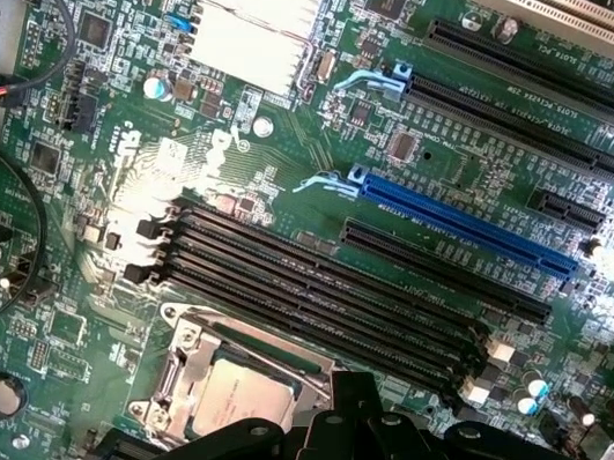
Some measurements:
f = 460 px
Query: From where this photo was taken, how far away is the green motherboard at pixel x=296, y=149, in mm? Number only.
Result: 185
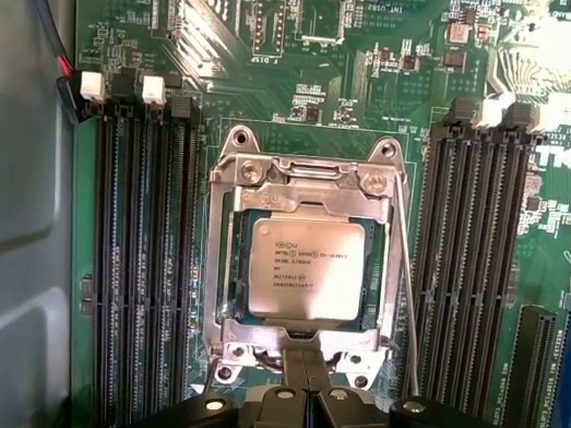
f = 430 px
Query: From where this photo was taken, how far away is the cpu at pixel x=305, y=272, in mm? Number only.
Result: 160
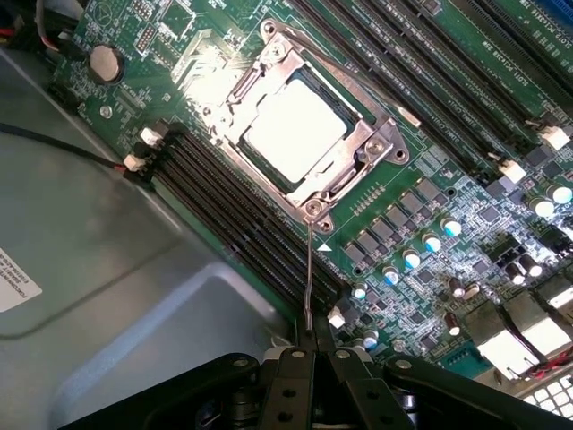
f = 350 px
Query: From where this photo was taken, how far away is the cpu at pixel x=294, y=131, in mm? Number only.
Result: 184
